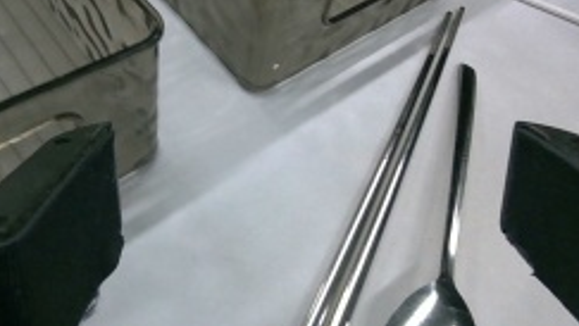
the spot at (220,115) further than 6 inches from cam Yes
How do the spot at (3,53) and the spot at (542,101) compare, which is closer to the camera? The closer one is the spot at (3,53).
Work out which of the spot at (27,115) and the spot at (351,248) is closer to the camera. The spot at (27,115) is nearer.
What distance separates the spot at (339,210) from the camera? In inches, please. Its depth is about 8.8 inches.
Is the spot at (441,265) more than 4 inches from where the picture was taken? Yes
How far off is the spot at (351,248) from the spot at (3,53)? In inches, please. About 7.1 inches apart.
